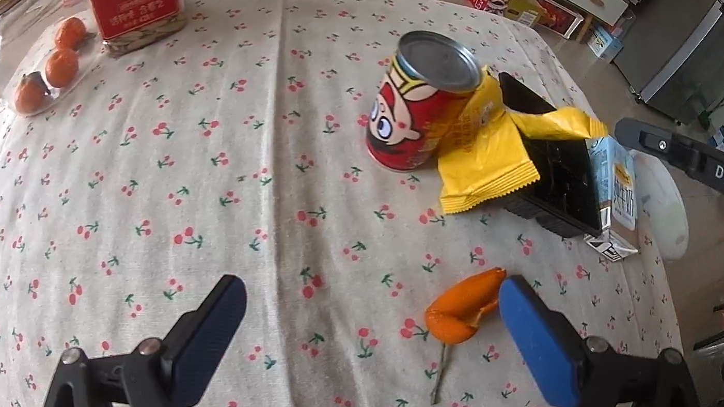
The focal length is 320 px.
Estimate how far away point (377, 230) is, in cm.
19.8
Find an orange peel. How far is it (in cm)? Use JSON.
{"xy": [455, 314], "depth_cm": 16.4}
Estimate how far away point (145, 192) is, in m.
0.167
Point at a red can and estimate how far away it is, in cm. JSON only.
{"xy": [435, 74], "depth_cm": 15.6}
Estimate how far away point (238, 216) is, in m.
0.175
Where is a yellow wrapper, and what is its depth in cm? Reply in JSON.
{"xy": [483, 161], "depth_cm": 19.1}
